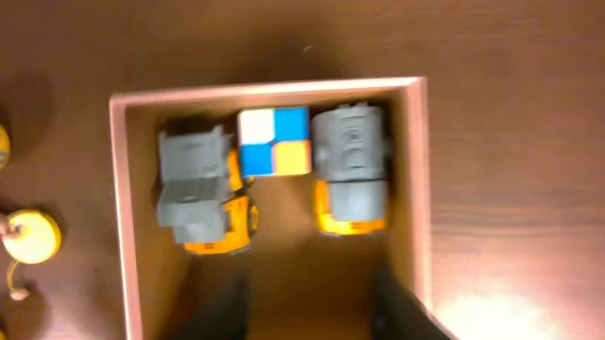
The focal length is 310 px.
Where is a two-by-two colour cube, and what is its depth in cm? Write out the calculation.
Position in the image: (274, 127)
Edges: (240, 143), (308, 140)
Size in the image = sqrt((308 - 240)^2 + (143 - 140)^2) = 68 px
Actual size ≈ 5.2 cm
Depth = focal length * actual size / size in the image = 310 * 5.2 / 68 = 23.7 cm
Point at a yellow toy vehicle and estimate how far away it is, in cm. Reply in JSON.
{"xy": [209, 211], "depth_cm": 21.4}
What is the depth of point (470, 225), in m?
0.28
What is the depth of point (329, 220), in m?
0.24
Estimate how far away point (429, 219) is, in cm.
28.0
